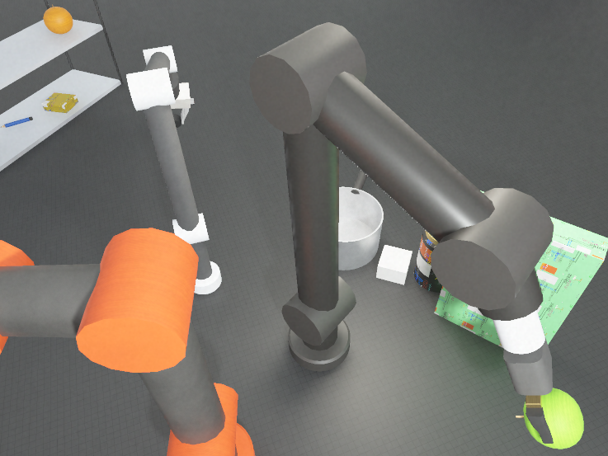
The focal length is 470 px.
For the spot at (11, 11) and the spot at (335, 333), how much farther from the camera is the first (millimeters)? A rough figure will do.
Depth difference is 1258 mm.
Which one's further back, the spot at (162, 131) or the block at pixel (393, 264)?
That would be the block at pixel (393, 264).
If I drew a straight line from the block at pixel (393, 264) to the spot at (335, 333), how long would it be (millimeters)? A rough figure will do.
Just about 224 mm.
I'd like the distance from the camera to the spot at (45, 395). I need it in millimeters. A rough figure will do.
Estimated at 849 mm.
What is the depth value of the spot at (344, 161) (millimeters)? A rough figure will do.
1297 mm or so.
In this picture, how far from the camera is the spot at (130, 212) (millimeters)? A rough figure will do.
It's about 1176 mm away.
